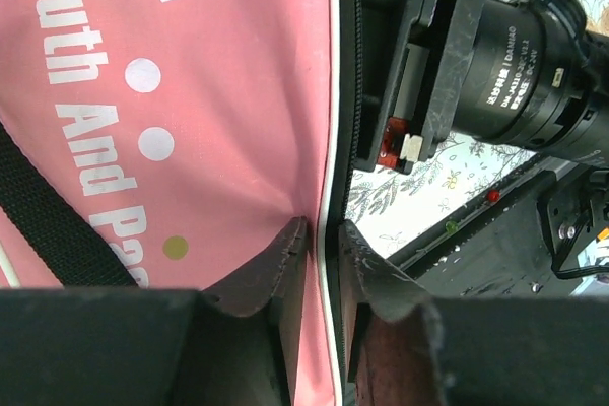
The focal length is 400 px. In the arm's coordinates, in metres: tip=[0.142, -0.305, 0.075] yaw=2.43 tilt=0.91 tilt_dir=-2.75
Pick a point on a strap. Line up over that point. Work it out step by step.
Strap: at (77, 255)
Where the gripper would land: (321, 228)
Gap right in the picture ≈ -0.079 m
Gap up in the picture ≈ -0.010 m
Picture right, in the arm's axes = (cos(yaw), sin(yaw)) = (cos(2.43), sin(2.43)) = (-0.757, 0.653)
Picture up, in the arm's axes = (-sin(yaw), cos(yaw)) = (-0.653, -0.757)
Move = gap right × picture right + gap up × picture up = -0.079 × (-0.757, 0.653) + (-0.010) × (-0.653, -0.757) = (0.066, -0.044) m
Target = tip + move = (0.142, -0.305) + (0.066, -0.044) = (0.208, -0.349) m
Distance to move = √(0.066² + (-0.044)²) = 0.079 m
Lined up before the move (within 0.02 m)? 0.079 ≥ 0.02, so no
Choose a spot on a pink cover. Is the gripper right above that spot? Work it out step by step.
Pink cover: at (165, 92)
Where the gripper would land: (321, 228)
Gap right in the picture ≈ -0.049 m
Gap up in the picture ≈ 0.050 m
Picture right, in the arm's axes = (cos(yaw), sin(yaw)) = (cos(2.43), sin(2.43)) = (-0.757, 0.653)
Picture up, in the arm's axes = (-sin(yaw), cos(yaw)) = (-0.653, -0.757)
Move = gap right × picture right + gap up × picture up = -0.049 × (-0.757, 0.653) + 0.050 × (-0.653, -0.757) = (0.004, -0.070) m
Target = tip + move = (0.142, -0.305) + (0.004, -0.070) = (0.146, -0.375) m
Distance to move = √(0.004² + (-0.070)²) = 0.070 m
Lined up (within 0.02 m)? 0.070 ≥ 0.02, so no
